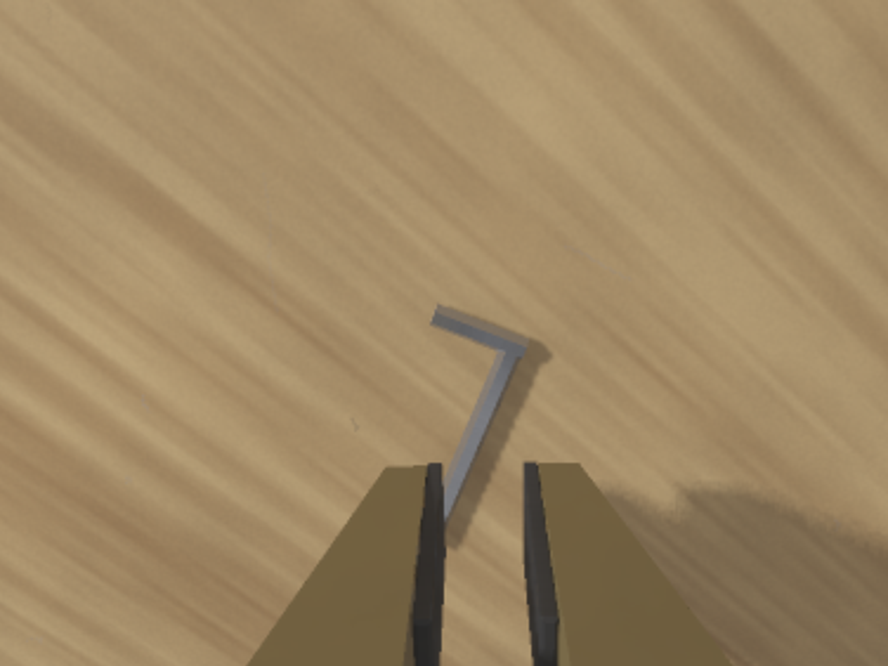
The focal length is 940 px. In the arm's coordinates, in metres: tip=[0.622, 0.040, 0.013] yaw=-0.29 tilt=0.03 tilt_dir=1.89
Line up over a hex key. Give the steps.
Hex key: pixel (487, 400)
Where the gripper would land: (484, 451)
Offset right in the picture ~ 0.000 m
Offset up in the picture ~ 0.009 m
Picture right, in the arm's axes = (cos(yaw), sin(yaw)) = (cos(-0.29), sin(-0.29)) = (0.958, -0.286)
Picture up, in the arm's axes = (-sin(yaw), cos(yaw)) = (0.286, 0.958)
Move = offset right * picture right + offset up * picture up = 0.000 * (0.958, -0.286) + 0.009 * (0.286, 0.958) = (0.003, 0.009) m
Target = tip + move = (0.622, 0.040) + (0.003, 0.009) = (0.625, 0.049) m
Length of the move = sqrt(0.003**2 + 0.009**2) = 0.009 m
Lined up before moving (within 0.02 m)? 0.009 < 0.02, so yes
